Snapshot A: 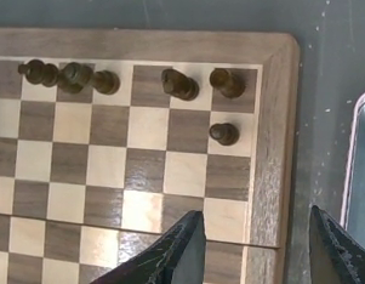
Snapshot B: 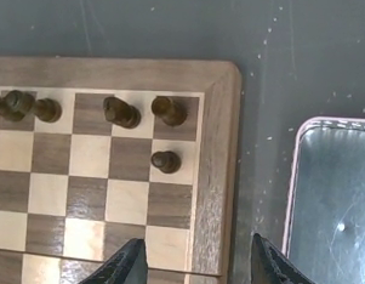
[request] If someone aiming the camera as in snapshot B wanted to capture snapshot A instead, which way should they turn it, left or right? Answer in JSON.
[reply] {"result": "left"}
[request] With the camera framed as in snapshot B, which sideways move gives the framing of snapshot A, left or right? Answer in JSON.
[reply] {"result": "left"}
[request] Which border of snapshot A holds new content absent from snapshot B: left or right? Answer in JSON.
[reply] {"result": "left"}
